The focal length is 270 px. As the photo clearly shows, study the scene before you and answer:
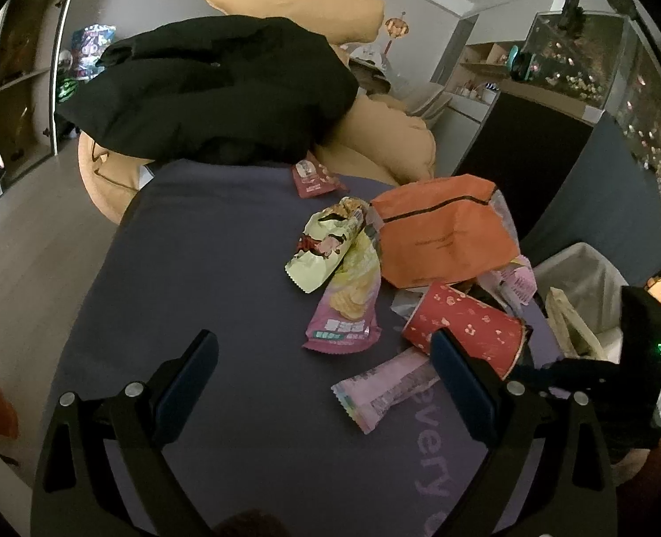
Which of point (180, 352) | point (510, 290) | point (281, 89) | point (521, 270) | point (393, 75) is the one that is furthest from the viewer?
point (393, 75)

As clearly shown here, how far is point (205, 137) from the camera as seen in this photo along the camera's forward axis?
292 millimetres

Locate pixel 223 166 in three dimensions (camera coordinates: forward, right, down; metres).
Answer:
(0.313, -0.137, -0.131)

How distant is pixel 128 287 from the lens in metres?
0.166

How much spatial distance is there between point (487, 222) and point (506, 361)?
13.4 centimetres

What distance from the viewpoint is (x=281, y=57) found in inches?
18.14

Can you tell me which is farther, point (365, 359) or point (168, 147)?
point (168, 147)

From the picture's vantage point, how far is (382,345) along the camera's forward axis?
207 mm

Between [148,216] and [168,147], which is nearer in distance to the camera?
[148,216]

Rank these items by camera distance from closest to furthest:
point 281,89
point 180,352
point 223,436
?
point 223,436, point 180,352, point 281,89

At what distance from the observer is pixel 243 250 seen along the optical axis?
23.4 cm

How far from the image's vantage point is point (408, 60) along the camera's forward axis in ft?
10.197

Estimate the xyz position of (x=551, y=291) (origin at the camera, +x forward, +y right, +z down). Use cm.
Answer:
(33.7, 36.4, 4.1)

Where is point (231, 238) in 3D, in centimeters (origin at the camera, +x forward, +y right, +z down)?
(24.0, -9.2, -2.8)

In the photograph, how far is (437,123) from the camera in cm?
253.6

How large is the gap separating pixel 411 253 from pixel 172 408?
227 millimetres

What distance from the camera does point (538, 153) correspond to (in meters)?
0.455

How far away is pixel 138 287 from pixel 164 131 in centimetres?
22.6

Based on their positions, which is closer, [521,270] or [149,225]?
[149,225]

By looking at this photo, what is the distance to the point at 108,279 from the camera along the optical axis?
0.162 meters

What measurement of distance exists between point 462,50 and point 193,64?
12.450ft

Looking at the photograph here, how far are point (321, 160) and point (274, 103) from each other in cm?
20.1

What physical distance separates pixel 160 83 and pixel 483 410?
0.485m
